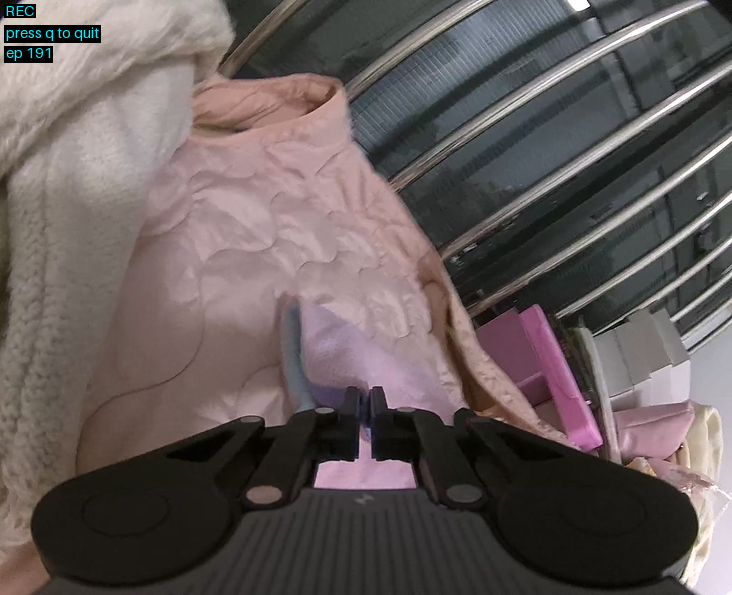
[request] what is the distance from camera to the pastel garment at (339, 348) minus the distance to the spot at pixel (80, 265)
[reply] 10.5 cm
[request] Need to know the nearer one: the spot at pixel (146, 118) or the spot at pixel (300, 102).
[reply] the spot at pixel (146, 118)
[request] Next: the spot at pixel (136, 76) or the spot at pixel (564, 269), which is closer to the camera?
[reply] the spot at pixel (136, 76)
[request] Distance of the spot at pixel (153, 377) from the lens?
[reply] 12.5 cm
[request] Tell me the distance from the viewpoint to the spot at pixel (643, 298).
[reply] 54.3 cm
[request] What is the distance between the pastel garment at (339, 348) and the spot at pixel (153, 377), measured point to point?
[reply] 10.0 cm
